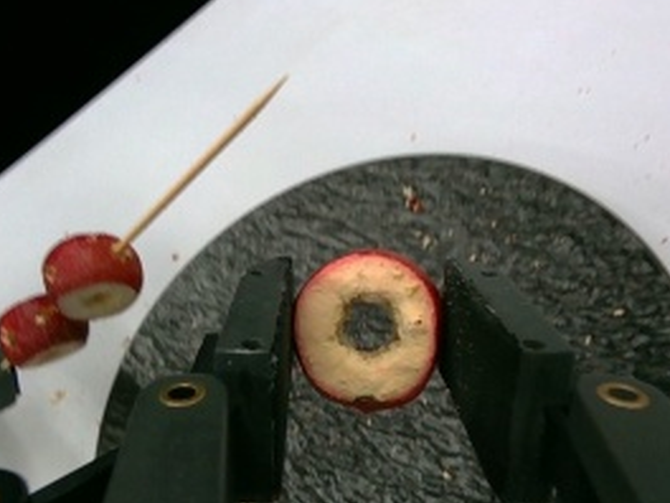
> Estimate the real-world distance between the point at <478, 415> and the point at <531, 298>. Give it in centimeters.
12.0 cm
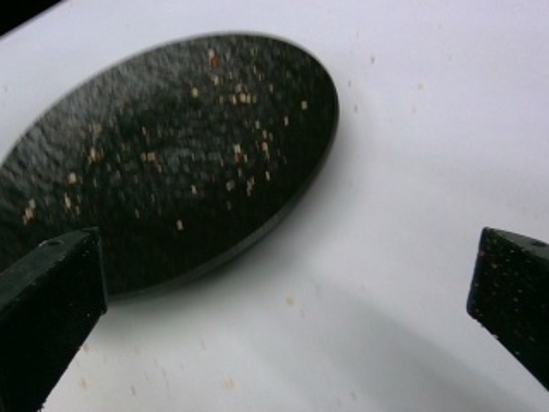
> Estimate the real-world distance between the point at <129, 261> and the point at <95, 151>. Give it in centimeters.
10.6 cm
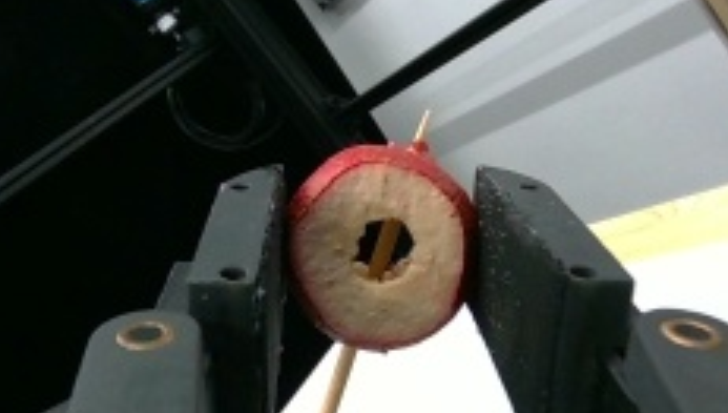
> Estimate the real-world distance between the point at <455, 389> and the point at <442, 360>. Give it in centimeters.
4.7 cm
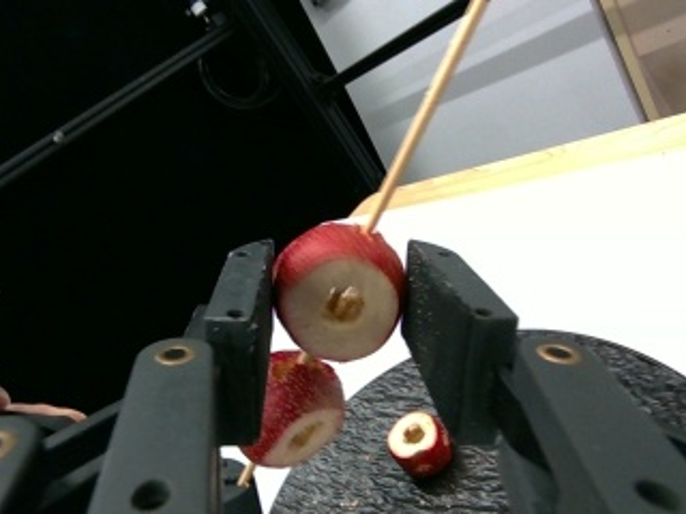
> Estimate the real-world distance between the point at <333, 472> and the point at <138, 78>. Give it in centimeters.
140.4 cm
